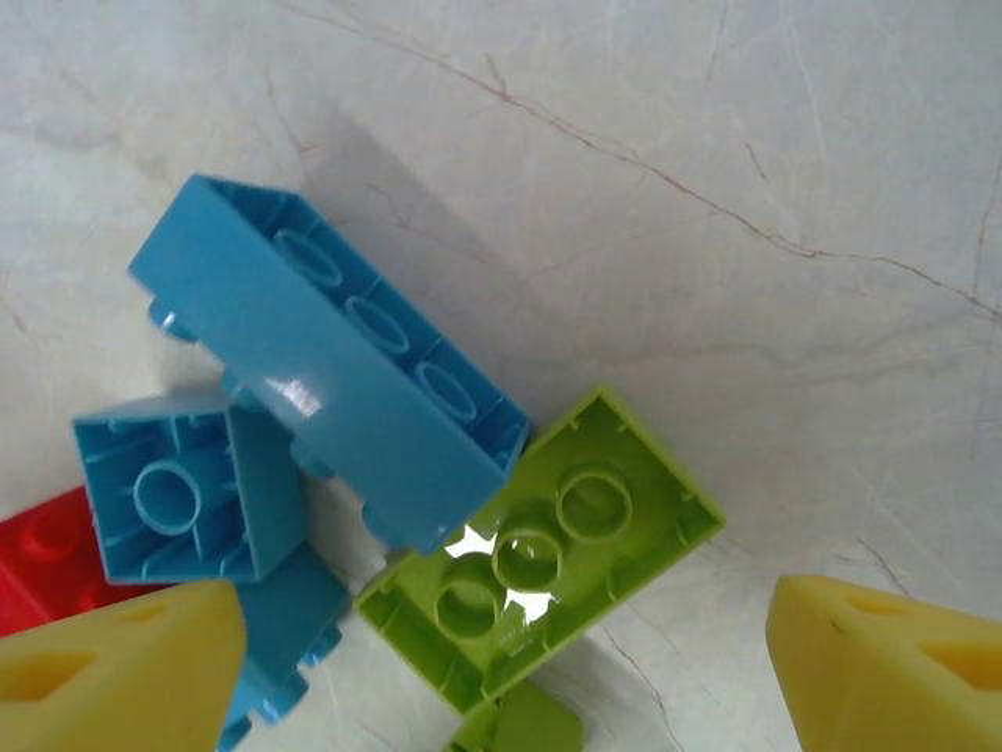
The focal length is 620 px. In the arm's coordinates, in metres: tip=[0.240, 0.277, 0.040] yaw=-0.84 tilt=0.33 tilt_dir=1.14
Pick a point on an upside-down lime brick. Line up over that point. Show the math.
Upside-down lime brick: pixel (540, 556)
Where the gripper would land: (518, 550)
Offset right in the picture ≈ 0.004 m
Offset up in the picture ≈ -0.003 m
Picture right, in the arm's axes = (cos(yaw), sin(yaw)) = (cos(-0.84), sin(-0.84)) = (0.667, -0.745)
Picture up, in the arm's axes = (-sin(yaw), cos(yaw)) = (0.745, 0.667)
Move = offset right * picture right + offset up * picture up = 0.004 * (0.667, -0.745) + (-0.003) * (0.745, 0.667) = (0.000, -0.005) m
Target = tip + move = (0.240, 0.277) + (0.000, -0.005) = (0.240, 0.272) m
Length of the move = sqrt(0.000^2 + (-0.005)^2) = 0.005 m
Lined up before the move (within 0.02 m)? 0.005 < 0.02, so yes
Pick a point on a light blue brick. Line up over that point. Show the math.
Light blue brick: pixel (329, 361)
Where the gripper would land: (518, 550)
Offset right in the picture ≈ -0.024 m
Offset up in the picture ≈ 0.038 m
Picture right, in the arm's axes = (cos(yaw), sin(yaw)) = (cos(-0.84), sin(-0.84)) = (0.667, -0.745)
Picture up, in the arm's axes = (-sin(yaw), cos(yaw)) = (0.745, 0.667)
Move = offset right * picture right + offset up * picture up = -0.024 * (0.667, -0.745) + 0.038 * (0.745, 0.667) = (0.012, 0.043) m
Target = tip + move = (0.240, 0.277) + (0.012, 0.043) = (0.252, 0.320) m
Length of the move = sqrt(0.012^2 + 0.043^2) = 0.045 m
Lined up before the move (within 0.02 m)? 0.045 >= 0.02, so no
